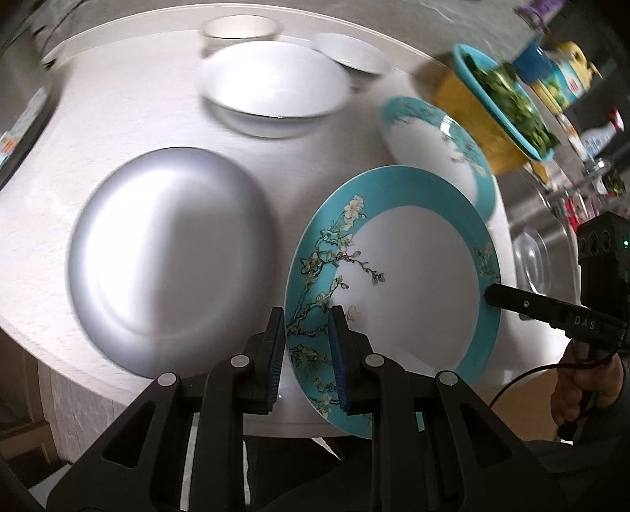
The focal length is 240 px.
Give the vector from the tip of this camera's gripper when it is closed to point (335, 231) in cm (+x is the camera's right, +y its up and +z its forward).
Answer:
(1.6, 4.9, 1.5)

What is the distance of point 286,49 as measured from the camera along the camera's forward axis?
0.843ft

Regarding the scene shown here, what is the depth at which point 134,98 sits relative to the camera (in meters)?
0.248

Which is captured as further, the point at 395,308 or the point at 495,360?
the point at 495,360

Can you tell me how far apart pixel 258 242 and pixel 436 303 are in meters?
0.159

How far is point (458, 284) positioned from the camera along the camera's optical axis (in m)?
0.181

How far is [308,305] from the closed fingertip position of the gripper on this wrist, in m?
0.008

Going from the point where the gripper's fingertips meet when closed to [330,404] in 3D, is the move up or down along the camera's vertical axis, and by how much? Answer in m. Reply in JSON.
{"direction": "down", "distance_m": 0.050}

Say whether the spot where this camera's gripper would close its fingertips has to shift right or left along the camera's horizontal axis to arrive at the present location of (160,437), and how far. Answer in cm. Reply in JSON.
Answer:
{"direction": "left", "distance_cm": 3.9}

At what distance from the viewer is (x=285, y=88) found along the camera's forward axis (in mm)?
287

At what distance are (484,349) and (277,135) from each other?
29.8 centimetres

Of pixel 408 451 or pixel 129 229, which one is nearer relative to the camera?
pixel 408 451

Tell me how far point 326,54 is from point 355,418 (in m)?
0.440

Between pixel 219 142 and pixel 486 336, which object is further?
pixel 219 142

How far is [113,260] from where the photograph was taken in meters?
0.177

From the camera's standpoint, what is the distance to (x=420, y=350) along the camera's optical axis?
161mm

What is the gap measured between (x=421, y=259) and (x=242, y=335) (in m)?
0.152

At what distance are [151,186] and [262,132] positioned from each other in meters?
0.128

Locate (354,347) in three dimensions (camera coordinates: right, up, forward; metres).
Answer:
(0.018, -0.035, 0.090)

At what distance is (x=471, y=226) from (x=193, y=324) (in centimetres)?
25.4

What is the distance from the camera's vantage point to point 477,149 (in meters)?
0.307

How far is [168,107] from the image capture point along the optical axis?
25.3 centimetres

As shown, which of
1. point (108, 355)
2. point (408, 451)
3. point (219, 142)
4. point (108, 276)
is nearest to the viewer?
point (408, 451)

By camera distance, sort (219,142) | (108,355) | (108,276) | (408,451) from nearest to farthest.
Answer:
1. (408,451)
2. (108,355)
3. (108,276)
4. (219,142)

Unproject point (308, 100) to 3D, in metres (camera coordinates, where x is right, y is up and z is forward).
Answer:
(0.000, 0.196, 0.265)

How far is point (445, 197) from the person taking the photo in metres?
0.177

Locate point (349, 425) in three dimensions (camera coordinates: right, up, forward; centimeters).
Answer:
(2.4, -10.1, 11.9)
